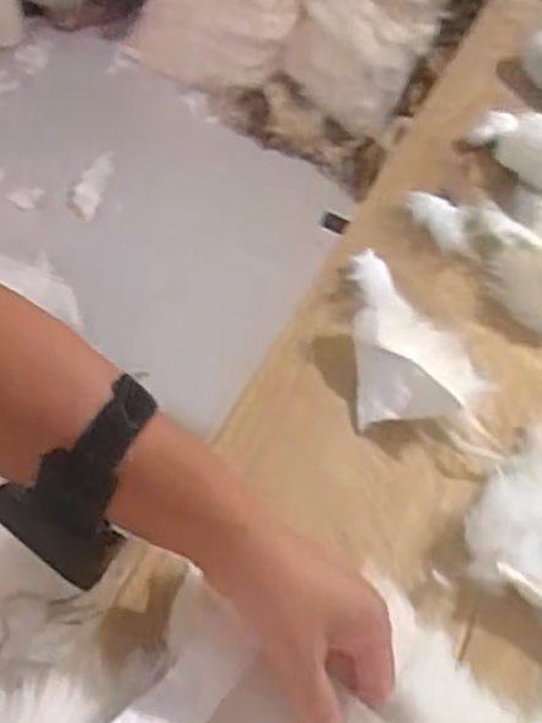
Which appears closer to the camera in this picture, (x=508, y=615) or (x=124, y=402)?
(x=124, y=402)

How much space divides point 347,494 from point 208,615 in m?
0.13

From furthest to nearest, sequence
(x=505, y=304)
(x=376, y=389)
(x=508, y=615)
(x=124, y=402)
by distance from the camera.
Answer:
1. (x=505, y=304)
2. (x=376, y=389)
3. (x=508, y=615)
4. (x=124, y=402)

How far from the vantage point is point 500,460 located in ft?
1.81

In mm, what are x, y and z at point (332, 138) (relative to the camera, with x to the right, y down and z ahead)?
(168, -607, 2260)

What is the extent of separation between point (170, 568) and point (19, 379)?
0.479 ft

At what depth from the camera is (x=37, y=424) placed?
388 millimetres

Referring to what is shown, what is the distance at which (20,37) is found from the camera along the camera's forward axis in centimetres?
239.5

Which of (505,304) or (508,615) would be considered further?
(505,304)

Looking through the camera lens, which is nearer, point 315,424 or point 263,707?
point 263,707

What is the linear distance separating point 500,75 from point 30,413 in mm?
728

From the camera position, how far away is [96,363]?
0.40 m

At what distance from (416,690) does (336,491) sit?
0.14 meters

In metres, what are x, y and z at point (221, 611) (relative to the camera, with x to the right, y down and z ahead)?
(-0.027, 0.137, 0.442)

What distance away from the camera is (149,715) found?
0.40 metres

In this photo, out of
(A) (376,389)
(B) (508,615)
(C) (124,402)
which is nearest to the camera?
(C) (124,402)

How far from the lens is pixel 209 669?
415 millimetres

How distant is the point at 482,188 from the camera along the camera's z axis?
762 millimetres

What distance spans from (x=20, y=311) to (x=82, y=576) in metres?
0.14

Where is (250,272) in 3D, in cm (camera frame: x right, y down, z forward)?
(-5.9, -24.7, 230.7)

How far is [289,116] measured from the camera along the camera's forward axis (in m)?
2.28

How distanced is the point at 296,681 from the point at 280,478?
14.4 centimetres

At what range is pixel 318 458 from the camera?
1.783 feet
